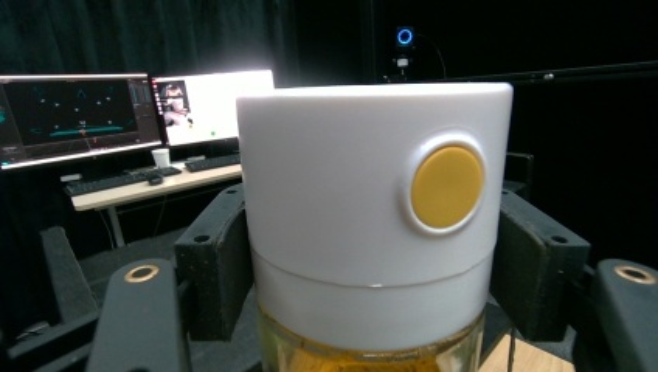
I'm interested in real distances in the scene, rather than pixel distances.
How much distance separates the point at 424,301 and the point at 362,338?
0.047 ft

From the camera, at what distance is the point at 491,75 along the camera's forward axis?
1.121m

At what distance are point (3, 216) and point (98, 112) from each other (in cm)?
59.3

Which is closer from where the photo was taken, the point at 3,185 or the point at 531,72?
the point at 531,72

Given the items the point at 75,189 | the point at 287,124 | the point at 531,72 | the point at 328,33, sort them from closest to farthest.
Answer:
the point at 287,124 < the point at 531,72 < the point at 75,189 < the point at 328,33

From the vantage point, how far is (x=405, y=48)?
132.8 cm

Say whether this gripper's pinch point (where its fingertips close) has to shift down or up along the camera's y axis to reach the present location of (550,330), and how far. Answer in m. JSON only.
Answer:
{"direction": "down", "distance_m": 0.024}

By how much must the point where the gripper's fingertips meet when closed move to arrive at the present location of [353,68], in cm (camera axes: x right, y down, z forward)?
(9.5, -52.7, 137.2)

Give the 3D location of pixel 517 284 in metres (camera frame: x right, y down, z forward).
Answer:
(0.043, 0.022, 0.076)

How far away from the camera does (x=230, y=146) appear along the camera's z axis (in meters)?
1.817

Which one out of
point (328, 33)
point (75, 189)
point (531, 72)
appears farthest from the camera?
point (328, 33)

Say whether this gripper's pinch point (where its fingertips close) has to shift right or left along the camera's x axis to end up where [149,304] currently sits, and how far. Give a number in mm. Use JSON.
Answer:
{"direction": "left", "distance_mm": 42}

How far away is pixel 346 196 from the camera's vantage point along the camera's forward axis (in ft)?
0.191

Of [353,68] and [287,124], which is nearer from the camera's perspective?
[287,124]

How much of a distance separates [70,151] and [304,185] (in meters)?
1.643

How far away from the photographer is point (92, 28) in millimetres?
1429

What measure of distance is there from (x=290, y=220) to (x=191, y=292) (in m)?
0.027

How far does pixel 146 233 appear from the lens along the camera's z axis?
5.080 feet

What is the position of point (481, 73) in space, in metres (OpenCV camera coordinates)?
(0.523, -0.388, 1.150)

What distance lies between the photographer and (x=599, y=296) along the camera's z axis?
2.39 inches

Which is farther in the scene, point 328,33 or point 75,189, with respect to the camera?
point 328,33

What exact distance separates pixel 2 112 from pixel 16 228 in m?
0.540

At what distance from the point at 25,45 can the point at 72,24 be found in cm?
18.9

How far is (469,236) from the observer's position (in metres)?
0.065

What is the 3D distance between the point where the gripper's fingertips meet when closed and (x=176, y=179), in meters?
1.415

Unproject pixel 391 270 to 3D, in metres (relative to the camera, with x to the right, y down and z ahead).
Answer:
(0.011, 0.015, 0.062)

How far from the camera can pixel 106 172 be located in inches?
59.56
